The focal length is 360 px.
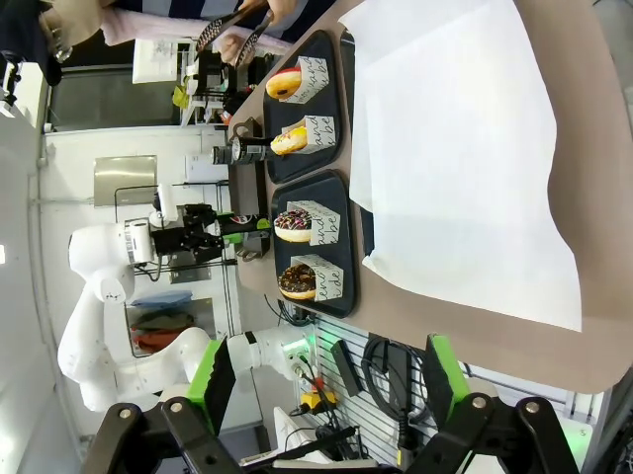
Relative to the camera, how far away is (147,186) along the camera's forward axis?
400.7cm

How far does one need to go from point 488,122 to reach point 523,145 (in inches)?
2.06

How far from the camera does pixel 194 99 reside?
2.826m

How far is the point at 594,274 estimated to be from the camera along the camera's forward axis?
254 millimetres

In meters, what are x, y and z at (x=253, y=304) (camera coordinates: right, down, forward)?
(-0.761, 0.727, 4.207)

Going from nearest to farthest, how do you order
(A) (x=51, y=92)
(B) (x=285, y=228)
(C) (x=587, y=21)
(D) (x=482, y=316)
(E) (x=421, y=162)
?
(C) (x=587, y=21), (D) (x=482, y=316), (E) (x=421, y=162), (B) (x=285, y=228), (A) (x=51, y=92)

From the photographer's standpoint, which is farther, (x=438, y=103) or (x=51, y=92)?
(x=51, y=92)

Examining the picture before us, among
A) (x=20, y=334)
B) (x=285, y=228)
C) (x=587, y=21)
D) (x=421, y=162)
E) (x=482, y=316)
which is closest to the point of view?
(x=587, y=21)

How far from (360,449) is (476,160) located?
2.805 feet

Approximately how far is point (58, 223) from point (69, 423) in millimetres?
2497

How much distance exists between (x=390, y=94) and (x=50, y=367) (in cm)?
453.8

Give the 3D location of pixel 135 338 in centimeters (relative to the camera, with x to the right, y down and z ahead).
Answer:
(-226.8, 118.0, 398.6)

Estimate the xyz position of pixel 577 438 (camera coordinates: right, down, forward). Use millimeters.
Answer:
(372, 280, 358)

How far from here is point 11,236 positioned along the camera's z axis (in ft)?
8.871

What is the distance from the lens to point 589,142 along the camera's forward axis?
9.59 inches

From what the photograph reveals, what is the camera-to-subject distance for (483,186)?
351 mm

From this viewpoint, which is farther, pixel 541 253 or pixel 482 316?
pixel 482 316

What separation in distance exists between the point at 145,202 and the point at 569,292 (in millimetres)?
4436

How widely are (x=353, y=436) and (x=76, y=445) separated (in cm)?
443.4

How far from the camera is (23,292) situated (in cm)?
286.2

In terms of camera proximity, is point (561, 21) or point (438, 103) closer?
point (561, 21)

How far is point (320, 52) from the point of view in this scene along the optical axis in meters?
0.611

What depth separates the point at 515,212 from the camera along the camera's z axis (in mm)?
318
